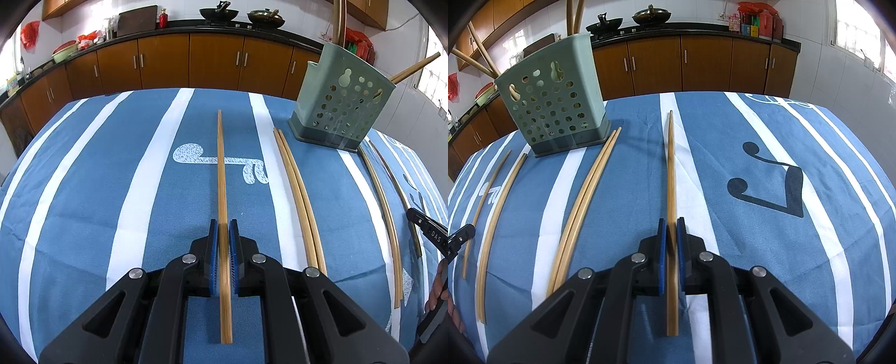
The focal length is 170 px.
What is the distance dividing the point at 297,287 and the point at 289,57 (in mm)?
1453

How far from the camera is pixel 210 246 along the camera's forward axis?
84 mm

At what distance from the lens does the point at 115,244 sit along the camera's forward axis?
11.1cm

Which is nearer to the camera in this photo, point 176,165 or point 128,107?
point 176,165

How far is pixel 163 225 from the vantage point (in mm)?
128

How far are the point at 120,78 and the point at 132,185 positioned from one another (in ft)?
4.623

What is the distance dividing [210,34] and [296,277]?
1.333m

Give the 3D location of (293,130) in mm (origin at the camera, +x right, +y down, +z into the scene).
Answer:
(103, -77, 235)

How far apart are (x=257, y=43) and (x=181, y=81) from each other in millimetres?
641

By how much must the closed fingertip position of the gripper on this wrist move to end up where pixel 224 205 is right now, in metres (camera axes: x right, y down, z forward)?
(0.001, -0.015, 0.011)

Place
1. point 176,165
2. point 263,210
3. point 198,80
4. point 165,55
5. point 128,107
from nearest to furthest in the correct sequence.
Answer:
point 263,210
point 176,165
point 128,107
point 165,55
point 198,80

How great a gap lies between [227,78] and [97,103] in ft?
3.705

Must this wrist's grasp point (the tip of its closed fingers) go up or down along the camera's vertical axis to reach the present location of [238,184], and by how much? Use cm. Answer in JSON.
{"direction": "up", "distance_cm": 3.2}

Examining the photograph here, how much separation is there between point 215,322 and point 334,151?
0.261 meters

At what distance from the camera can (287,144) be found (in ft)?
0.706

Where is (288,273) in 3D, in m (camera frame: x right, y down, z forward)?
(0.030, 0.042, 0.068)

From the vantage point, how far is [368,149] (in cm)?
25.2

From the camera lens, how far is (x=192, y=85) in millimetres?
1180

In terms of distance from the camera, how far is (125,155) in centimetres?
17.4

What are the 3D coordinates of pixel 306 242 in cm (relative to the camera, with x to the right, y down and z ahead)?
(6.9, 5.1, 12.6)

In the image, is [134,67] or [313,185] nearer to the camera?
[313,185]

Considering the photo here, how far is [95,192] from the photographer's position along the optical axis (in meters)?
0.138

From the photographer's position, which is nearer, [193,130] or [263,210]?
[263,210]

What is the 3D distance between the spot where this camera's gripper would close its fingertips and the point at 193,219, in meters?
0.025

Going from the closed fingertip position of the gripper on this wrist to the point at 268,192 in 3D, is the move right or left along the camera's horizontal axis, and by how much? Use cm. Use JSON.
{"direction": "right", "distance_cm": 4.2}

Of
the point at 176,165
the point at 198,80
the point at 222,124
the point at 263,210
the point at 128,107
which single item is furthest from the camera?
the point at 198,80

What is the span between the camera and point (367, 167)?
0.208m
